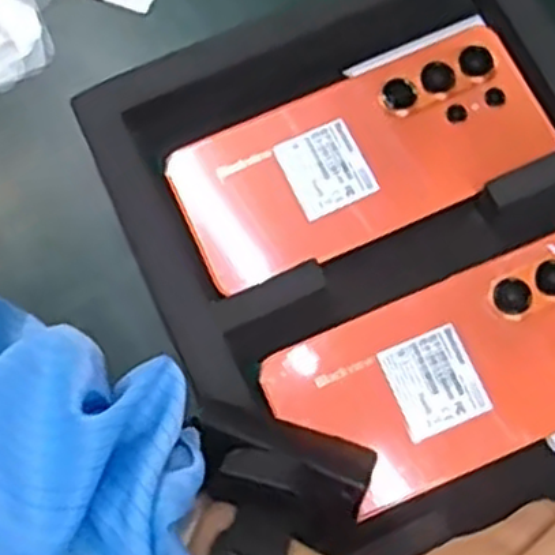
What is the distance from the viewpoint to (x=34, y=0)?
1.567 feet

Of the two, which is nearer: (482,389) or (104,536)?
(104,536)

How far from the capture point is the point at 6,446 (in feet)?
0.929

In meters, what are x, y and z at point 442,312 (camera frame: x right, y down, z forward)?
(0.072, 0.015, 0.395)

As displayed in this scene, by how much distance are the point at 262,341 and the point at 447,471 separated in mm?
94

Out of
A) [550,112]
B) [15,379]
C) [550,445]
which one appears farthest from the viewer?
[550,112]

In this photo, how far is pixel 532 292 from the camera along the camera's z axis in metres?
0.393

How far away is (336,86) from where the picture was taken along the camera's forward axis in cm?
43.1

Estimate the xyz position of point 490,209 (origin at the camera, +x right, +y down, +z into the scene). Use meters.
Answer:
(0.096, -0.031, 0.407)

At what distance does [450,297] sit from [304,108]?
113mm

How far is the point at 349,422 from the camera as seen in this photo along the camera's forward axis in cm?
38.1

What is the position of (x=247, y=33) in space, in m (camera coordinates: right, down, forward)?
(-0.014, -0.114, 0.426)

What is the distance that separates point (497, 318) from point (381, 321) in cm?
5.0

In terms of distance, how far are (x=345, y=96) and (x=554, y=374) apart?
15.9 centimetres

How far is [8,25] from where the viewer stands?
1.547ft

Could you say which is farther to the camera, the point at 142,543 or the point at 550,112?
the point at 550,112

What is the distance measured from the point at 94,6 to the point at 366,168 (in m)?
0.175

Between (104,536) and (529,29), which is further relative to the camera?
(529,29)

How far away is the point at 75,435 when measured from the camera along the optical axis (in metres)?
0.274

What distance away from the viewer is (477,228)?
405 millimetres

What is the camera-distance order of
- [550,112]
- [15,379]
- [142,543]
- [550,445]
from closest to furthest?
1. [142,543]
2. [15,379]
3. [550,445]
4. [550,112]

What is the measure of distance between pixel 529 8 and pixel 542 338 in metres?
0.162

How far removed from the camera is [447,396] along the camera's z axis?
38.3 cm
